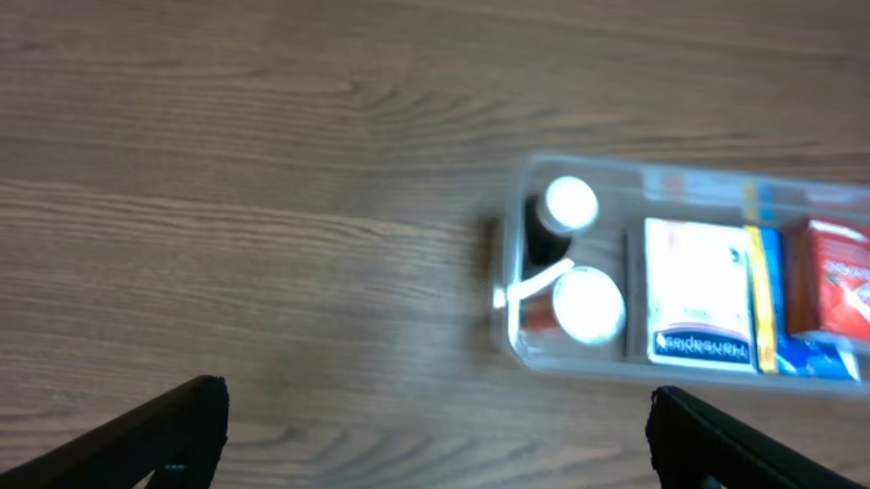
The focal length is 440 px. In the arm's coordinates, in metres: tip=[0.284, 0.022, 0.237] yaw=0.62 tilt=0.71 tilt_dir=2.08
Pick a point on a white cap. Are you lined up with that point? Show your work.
White cap: at (587, 298)
Going straight down, the gripper lands at: (403, 368)
Gap right in the picture ≈ 0.084 m
Gap up in the picture ≈ 0.037 m
Picture right, in the arm's axes = (cos(yaw), sin(yaw)) = (cos(0.62), sin(0.62)) = (0.814, 0.581)
Picture up, in the arm's axes = (-sin(yaw), cos(yaw)) = (-0.581, 0.814)
Move = gap right × picture right + gap up × picture up = 0.084 × (0.814, 0.581) + 0.037 × (-0.581, 0.814) = (0.047, 0.079) m
New position = tip + move = (0.284, 0.022) + (0.047, 0.079) = (0.331, 0.101) m
Distance to move = √(0.047² + 0.079²) = 0.092 m
Lined up (within 0.02 m)? 0.092 ≥ 0.02, so no
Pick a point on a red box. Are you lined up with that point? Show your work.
Red box: at (825, 243)
Going straight down, the gripper lands at: (403, 368)
Gap right in the picture ≈ 0.301 m
Gap up in the picture ≈ 0.091 m
Picture right, in the arm's axes = (cos(yaw), sin(yaw)) = (cos(0.62), sin(0.62)) = (0.814, 0.581)
Picture up, in the arm's axes = (-sin(yaw), cos(yaw)) = (-0.581, 0.814)
Move = gap right × picture right + gap up × picture up = 0.301 × (0.814, 0.581) + 0.091 × (-0.581, 0.814) = (0.192, 0.249) m
New position = tip + move = (0.284, 0.022) + (0.192, 0.249) = (0.476, 0.271) m
Distance to move = √(0.192² + 0.249²) = 0.314 m
Lined up (within 0.02 m)? 0.314 ≥ 0.02, so no
